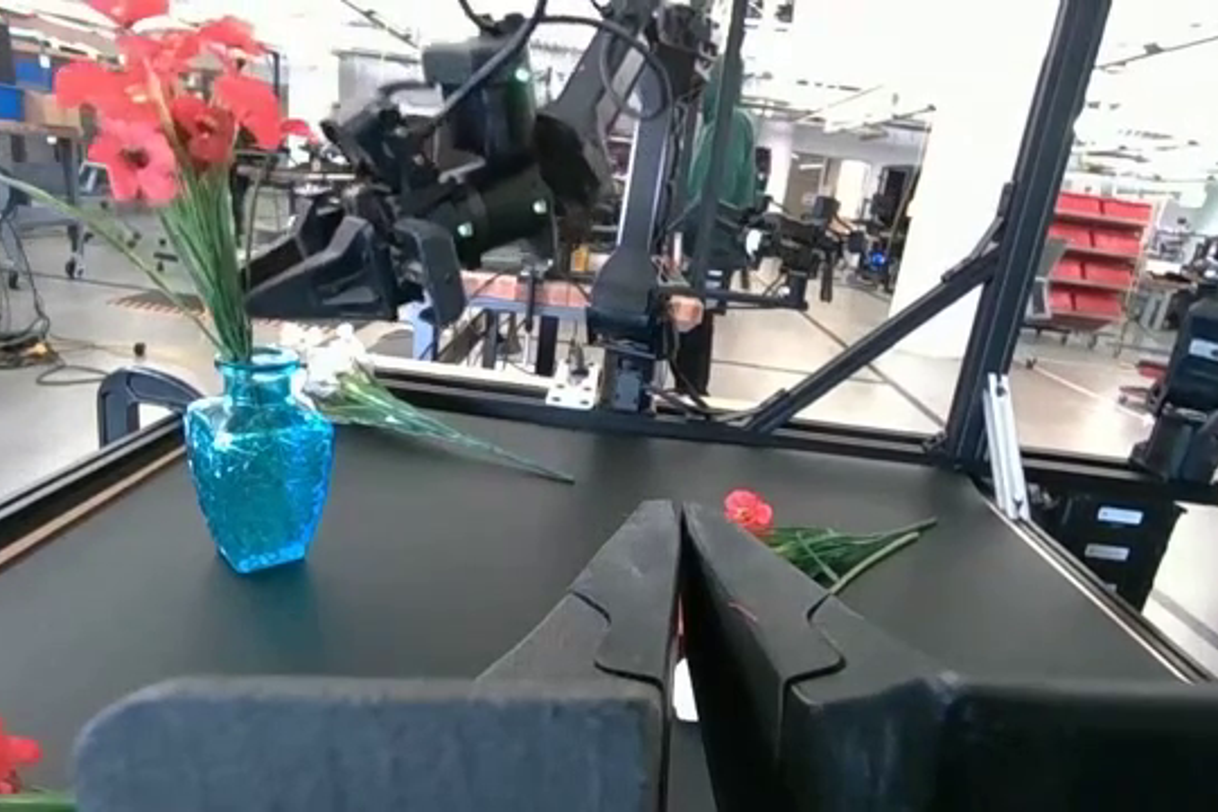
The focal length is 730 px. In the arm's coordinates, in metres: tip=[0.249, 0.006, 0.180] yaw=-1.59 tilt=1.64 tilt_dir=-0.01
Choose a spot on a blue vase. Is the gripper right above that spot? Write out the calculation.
Blue vase: pixel (258, 436)
Going straight down, the gripper lands: below the picture
Error right in the picture ≈ -0.206 m
Error up in the picture ≈ 0.296 m
Picture right, in the arm's axes = (cos(yaw), sin(yaw)) = (cos(-1.59), sin(-1.59)) = (-0.019, -1.000)
Picture up, in the arm's axes = (-sin(yaw), cos(yaw)) = (1.000, -0.019)
Move = error right × picture right + error up × picture up = -0.206 × (-0.019, -1.000) + 0.296 × (1.000, -0.019) = (0.300, 0.200) m
Goal = tip + move = (0.249, 0.006) + (0.300, 0.200) = (0.549, 0.206) m
Length of the move = √(0.300² + 0.200²) = 0.361 m
Lined up (within 0.02 m)? 0.361 ≥ 0.02, so no
